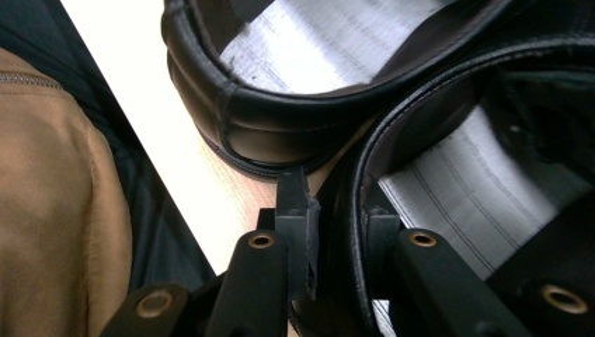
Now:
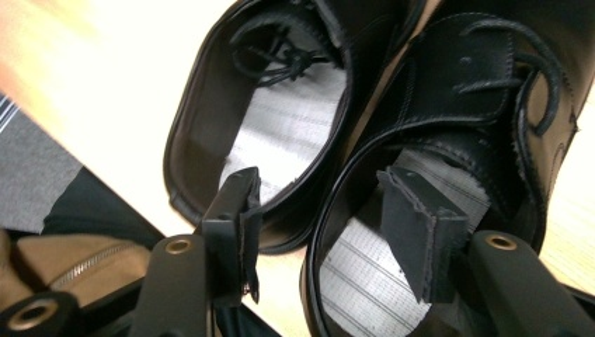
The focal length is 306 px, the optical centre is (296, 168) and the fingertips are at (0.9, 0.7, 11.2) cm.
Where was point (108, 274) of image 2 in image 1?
[8, 104]
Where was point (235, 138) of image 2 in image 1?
[267, 5]
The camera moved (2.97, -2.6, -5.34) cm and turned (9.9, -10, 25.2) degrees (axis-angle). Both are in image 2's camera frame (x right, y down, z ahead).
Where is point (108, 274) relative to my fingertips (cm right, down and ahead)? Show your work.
Match in image 1: (8, 104)
Lens distortion: small
With the camera's turn undone = (8, 104) rotated by (-9.9, 10, -25.2) degrees = (102, 263)
Shift in y = 263 - 274 = -11 px
Pixels from centre = 263 - 168 = 95 px
Depth = (focal length · move down - pixels from centre · move ahead) / shift = (306 · (-2.6) - 95 · (-5.34)) / (-11) = (-795.6 - (-507.3)) / (-11) = -288.3 / (-11) = 26.2 cm
Right of the camera ≈ -16.2 cm
Down from the camera ≈ 9.2 cm
Offset = (right, down, depth) - fingertips = (-16.2, 9.2, 26.2) - (0.9, 0.7, 11.2) = (-17.1, 8.5, 15.0) cm
Between the fingers? no
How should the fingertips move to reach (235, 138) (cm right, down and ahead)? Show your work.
Match in image 1: (267, 5)
Lens distortion: small
With the camera's turn undone = (267, 5) rotated by (-9.9, 10, -25.2) degrees = (269, 82)
Shift in y = 82 - 138 = -56 px
Pixels from centre = 82 - 168 = -86 px
Depth = (focal length · move down - pixels from centre · move ahead) / shift = (306 · (-2.6) - (-86) · (-5.34)) / (-56) = (-795.6 - 459.24) / (-56) = -1254.84 / (-56) = 22.4 cm
Right of the camera = (x - centre x) · depth / focal length = (235 - 296) · 22.4 / 306 = -4.5 cm
Down from the camera = (y - centre y) · depth / focal length = (138 - 168) · 22.4 / 306 = -2.2 cm
Offset = (right, down, depth) - fingertips = (-4.5, -2.2, 22.4) - (0.9, 0.7, 11.2) = (-5.4, -2.9, 11.2) cm
Between the fingers? no
